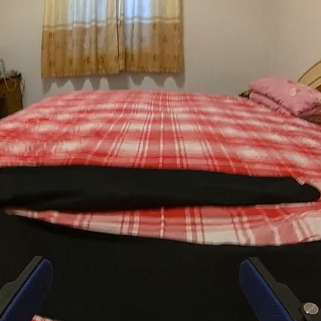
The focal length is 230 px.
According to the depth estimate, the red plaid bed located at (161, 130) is 68.9 centimeters from the camera.
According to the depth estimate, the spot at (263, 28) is 193.9 centimeters from the camera.
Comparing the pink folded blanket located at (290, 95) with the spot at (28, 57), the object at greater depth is the spot at (28, 57).
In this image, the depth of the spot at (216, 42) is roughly 205.1 centimeters.
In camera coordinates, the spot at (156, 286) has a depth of 20.9 centimeters.
